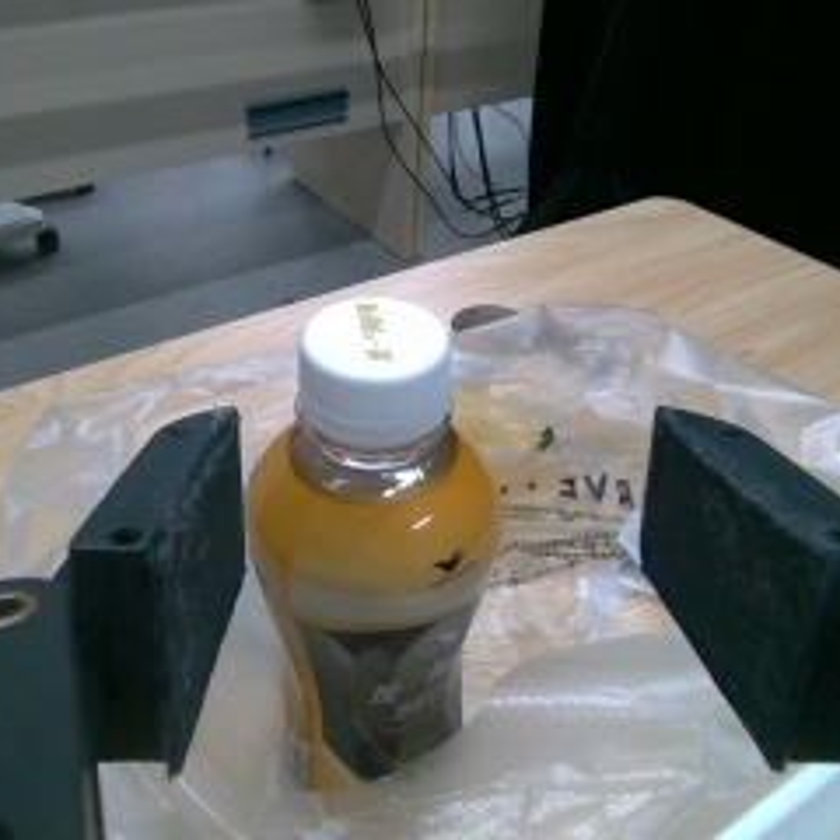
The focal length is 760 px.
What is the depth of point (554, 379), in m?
0.30
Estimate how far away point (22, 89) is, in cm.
118.2
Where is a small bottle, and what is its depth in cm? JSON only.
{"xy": [372, 495], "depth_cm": 15.3}
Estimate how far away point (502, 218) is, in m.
1.78
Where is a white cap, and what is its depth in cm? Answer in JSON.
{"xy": [376, 344], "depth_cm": 14.6}
